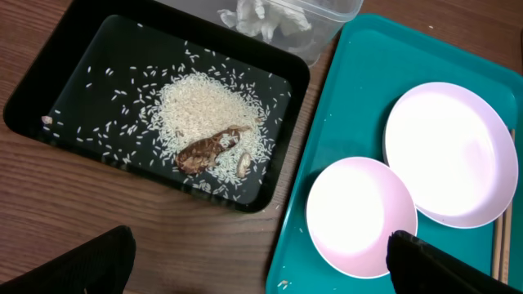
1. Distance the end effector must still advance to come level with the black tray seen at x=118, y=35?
roughly 27.2 cm
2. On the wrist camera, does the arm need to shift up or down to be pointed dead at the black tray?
up
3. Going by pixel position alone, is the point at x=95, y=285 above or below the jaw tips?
below
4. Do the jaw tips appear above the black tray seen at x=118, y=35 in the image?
no
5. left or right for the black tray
left
